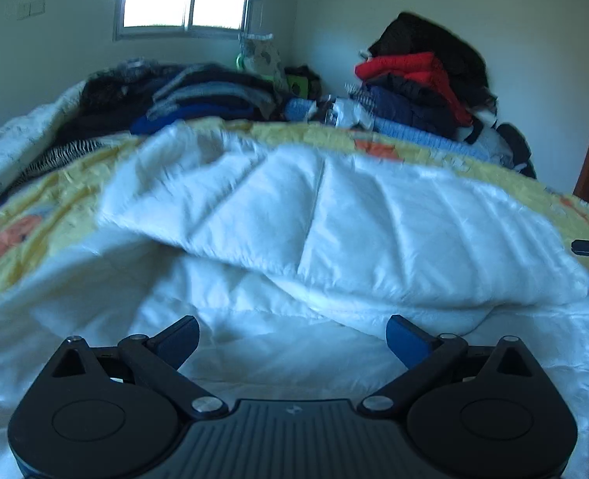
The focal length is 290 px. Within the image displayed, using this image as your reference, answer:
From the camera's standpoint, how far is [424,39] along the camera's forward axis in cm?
121.2

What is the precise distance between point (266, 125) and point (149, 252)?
16.33 inches

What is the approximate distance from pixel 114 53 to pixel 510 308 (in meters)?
2.05

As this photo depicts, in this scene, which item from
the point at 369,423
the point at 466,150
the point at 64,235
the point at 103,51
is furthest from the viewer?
the point at 103,51

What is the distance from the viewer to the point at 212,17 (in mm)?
1650

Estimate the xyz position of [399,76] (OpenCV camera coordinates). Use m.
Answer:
(0.555, -0.863, 1.298)

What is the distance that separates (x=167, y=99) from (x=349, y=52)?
2120 mm

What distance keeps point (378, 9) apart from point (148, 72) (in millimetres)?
2077

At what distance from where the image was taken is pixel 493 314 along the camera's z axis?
0.557ft

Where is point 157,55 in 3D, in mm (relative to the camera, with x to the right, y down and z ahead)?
(-900, -1225, 1488)

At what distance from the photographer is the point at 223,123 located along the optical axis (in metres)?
0.44

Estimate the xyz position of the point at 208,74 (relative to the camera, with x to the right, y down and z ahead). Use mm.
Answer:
(-173, -337, 507)

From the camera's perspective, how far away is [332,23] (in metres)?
2.01

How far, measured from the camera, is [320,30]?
6.910 ft

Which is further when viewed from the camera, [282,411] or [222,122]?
[222,122]

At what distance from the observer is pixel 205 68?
51.3 centimetres

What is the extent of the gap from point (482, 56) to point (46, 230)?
2.36 m

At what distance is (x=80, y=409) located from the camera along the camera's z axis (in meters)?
0.04

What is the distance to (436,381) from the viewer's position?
0.223ft

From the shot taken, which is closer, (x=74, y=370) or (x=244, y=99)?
(x=74, y=370)

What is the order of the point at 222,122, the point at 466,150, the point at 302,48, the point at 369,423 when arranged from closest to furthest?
the point at 369,423 → the point at 222,122 → the point at 466,150 → the point at 302,48

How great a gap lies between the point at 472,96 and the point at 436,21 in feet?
2.67

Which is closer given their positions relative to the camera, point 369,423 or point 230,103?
point 369,423
